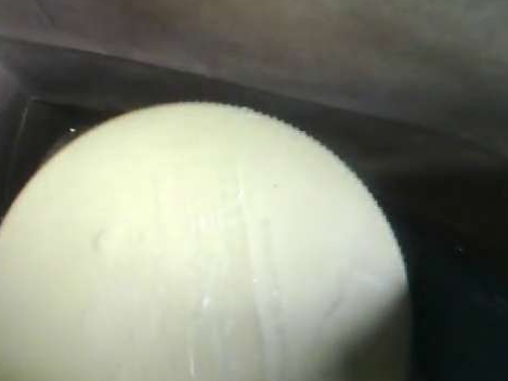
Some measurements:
how far to the yellow-lidded jar at <195, 287> from the fingertips
Reply in plain English.

Straight-line range from the fingertips to the yellow-lidded jar at <195, 287>: 55 mm.

